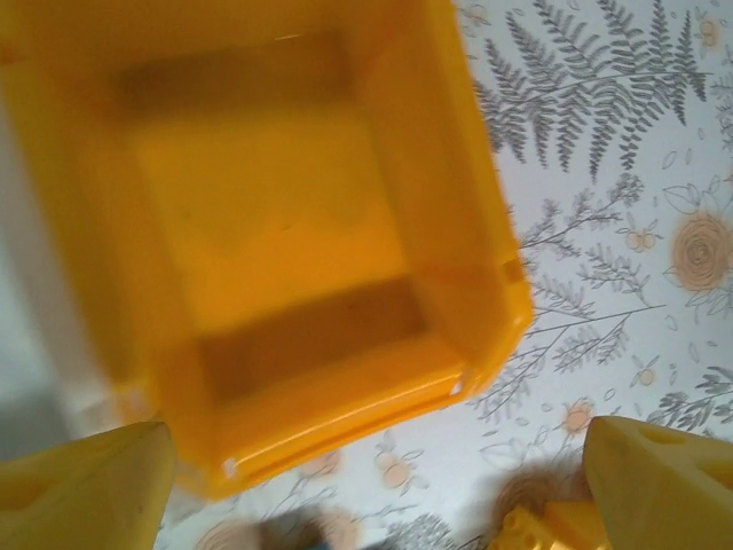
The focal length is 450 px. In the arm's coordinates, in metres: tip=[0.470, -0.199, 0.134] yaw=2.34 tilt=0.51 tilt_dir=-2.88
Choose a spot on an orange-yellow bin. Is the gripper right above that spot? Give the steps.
Orange-yellow bin: at (266, 178)
Where the gripper would land: (313, 351)
Error right in the picture: about -0.018 m
Error up in the picture: about 0.076 m
Picture right, in the arm's axes = (cos(yaw), sin(yaw)) = (cos(2.34), sin(2.34)) = (-0.696, 0.718)
Picture up, in the arm's axes = (-sin(yaw), cos(yaw)) = (-0.718, -0.696)
Move = error right * picture right + error up * picture up = -0.018 * (-0.696, 0.718) + 0.076 * (-0.718, -0.696) = (-0.042, -0.066) m
Goal = tip + move = (0.470, -0.199) + (-0.042, -0.066) = (0.428, -0.265) m
Length of the move = sqrt((-0.042)^2 + (-0.066)^2) = 0.078 m
Lined up (within 0.02 m)? 0.078 >= 0.02, so no
